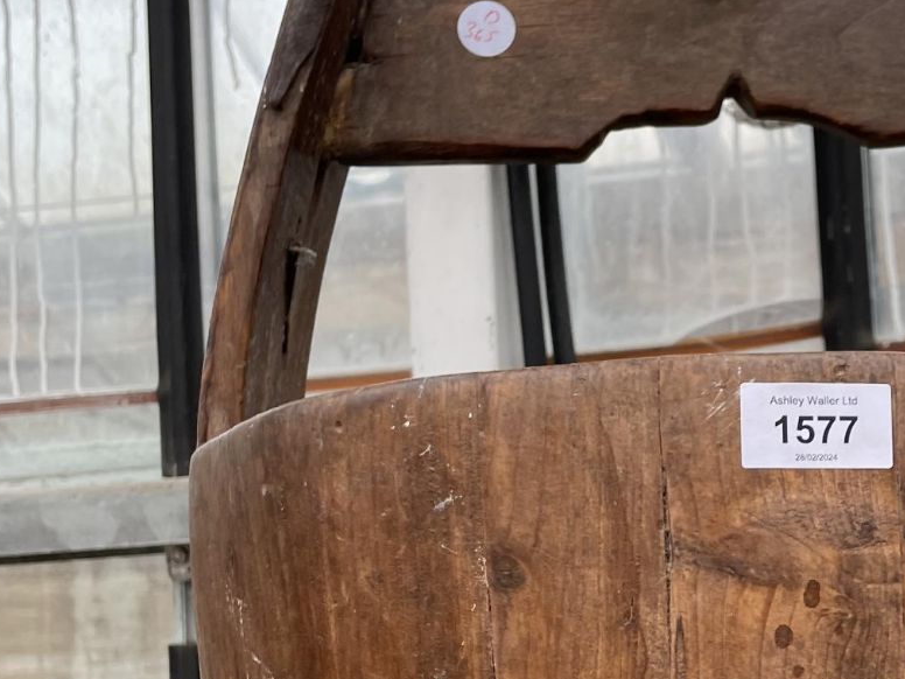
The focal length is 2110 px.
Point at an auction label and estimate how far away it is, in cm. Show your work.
Position in the image: (816, 426)
Edge pixels: (742, 426), (892, 428)
Span in pixels = √((892 - 742)² + (428 - 426)²) = 150 px
Physical span ≈ 4.0 cm
Depth = focal length × physical span / span in pixels = 2110 × 4.0 / 150 = 56.3 cm
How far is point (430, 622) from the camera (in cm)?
57.1
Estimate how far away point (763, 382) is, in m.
0.556
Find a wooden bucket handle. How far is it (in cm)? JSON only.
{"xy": [683, 46], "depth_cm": 76.5}
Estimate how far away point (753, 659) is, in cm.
55.6
